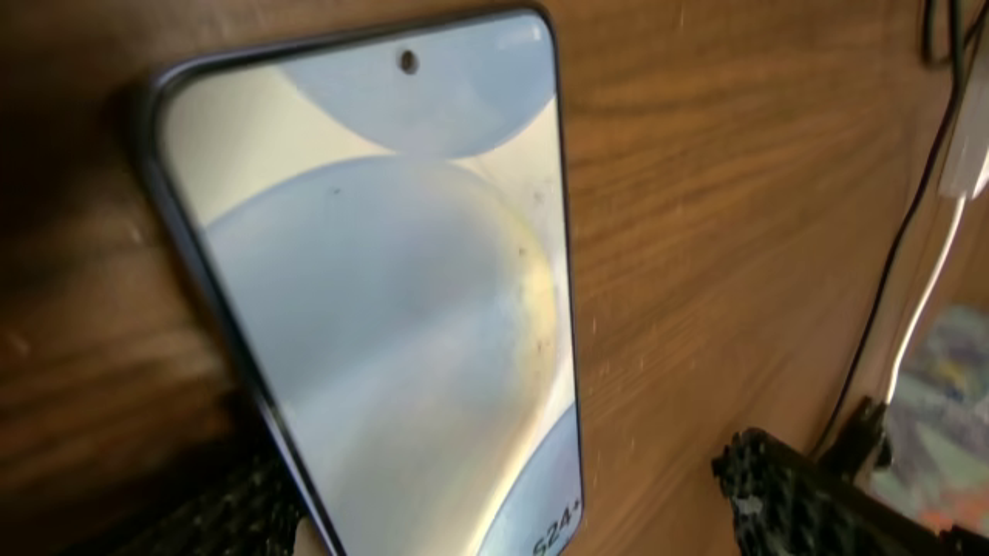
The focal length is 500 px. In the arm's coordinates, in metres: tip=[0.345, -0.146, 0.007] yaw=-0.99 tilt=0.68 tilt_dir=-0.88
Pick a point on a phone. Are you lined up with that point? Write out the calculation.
Phone: pixel (351, 153)
Where the gripper would land if lowered straight down: (448, 418)
Gap right in the picture: about -0.015 m
Gap up in the picture: about 0.057 m
Picture right, in the arm's axes = (cos(yaw), sin(yaw)) = (cos(-0.99), sin(-0.99)) = (0.549, -0.836)
Picture up, in the arm's axes = (-sin(yaw), cos(yaw)) = (0.836, 0.549)
Move = gap right * picture right + gap up * picture up = -0.015 * (0.549, -0.836) + 0.057 * (0.836, 0.549) = (0.039, 0.044) m
Goal = tip + move = (0.345, -0.146) + (0.039, 0.044) = (0.384, -0.102) m
Length of the move = sqrt(0.039^2 + 0.044^2) = 0.059 m
Lined up (within 0.02 m)? 0.059 >= 0.02, so no
